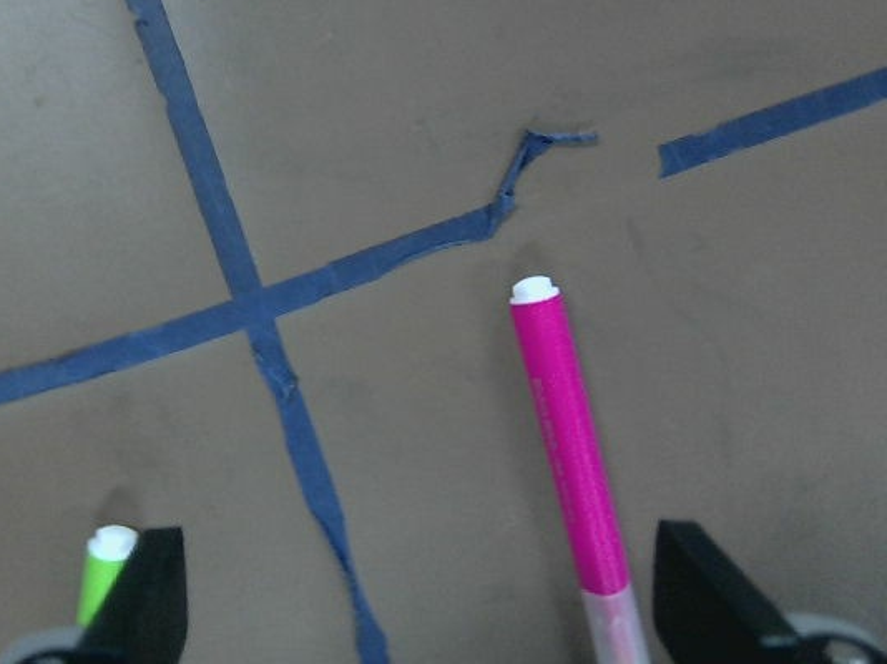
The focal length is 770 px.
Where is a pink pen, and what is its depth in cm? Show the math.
Position in the image: (548, 352)
Opposite edges: (554, 478), (604, 466)
Size in pixels = sqrt((604 - 554)**2 + (478 - 466)**2) = 51 px
Physical size ~ 1.6 cm
Distance = focal length * physical size / size in pixels = 770 * 1.6 / 51 = 24.2 cm
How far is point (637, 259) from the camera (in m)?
0.242
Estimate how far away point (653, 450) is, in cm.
24.4
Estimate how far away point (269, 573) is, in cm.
24.0
